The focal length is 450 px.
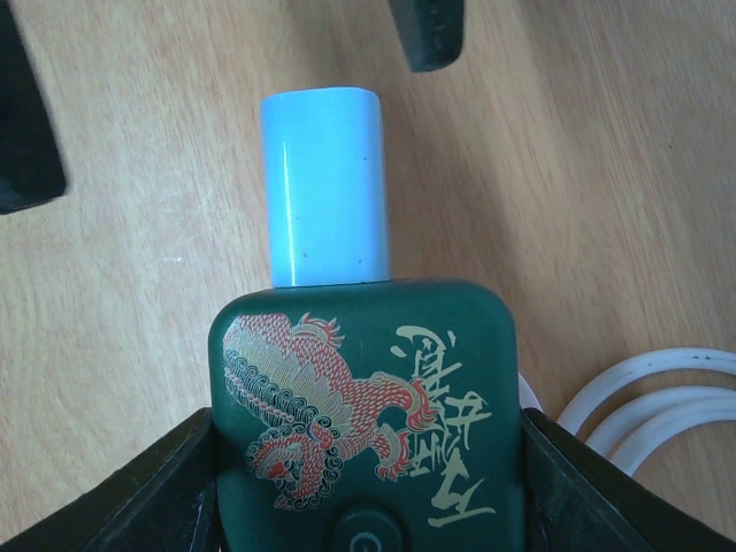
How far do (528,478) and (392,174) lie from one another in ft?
0.376

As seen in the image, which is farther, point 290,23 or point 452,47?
point 290,23

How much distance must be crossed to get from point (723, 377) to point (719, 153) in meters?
0.077

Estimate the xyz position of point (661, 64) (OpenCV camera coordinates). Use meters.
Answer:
(0.105, -0.073, 0.157)

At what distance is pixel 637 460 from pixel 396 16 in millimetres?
157

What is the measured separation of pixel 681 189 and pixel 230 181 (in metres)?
0.163

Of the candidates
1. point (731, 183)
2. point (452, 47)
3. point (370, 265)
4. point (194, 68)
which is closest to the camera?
point (452, 47)

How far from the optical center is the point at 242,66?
0.173 meters

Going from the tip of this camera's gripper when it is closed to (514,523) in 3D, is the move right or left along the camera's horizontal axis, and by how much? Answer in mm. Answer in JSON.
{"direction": "right", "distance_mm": 25}

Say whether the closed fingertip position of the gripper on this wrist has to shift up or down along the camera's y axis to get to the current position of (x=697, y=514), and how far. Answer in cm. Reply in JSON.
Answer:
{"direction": "down", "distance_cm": 5.0}

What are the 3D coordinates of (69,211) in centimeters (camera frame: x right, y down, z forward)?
(-11.8, -2.5, 17.9)

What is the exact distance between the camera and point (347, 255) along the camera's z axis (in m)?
0.093

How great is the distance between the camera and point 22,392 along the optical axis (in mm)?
180

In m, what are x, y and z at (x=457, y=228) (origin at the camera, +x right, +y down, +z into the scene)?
(0.034, -0.016, 0.164)

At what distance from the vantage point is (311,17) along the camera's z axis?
17.0 cm

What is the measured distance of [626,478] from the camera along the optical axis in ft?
0.215

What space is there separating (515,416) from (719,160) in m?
0.139

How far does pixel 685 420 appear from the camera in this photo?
150 millimetres

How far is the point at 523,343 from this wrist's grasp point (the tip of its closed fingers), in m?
0.087

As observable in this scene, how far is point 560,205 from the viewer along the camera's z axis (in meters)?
0.161

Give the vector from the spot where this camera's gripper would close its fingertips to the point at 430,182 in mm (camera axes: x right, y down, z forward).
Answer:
(24, -67, 70)

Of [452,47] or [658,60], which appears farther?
[658,60]

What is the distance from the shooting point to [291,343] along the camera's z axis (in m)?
0.079

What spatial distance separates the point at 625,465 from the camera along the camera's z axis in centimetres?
15.2

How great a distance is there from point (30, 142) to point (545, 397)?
0.530 ft

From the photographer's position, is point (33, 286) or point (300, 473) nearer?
point (300, 473)

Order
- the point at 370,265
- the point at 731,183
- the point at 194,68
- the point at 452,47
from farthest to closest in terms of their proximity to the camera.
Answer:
the point at 194,68 → the point at 731,183 → the point at 370,265 → the point at 452,47
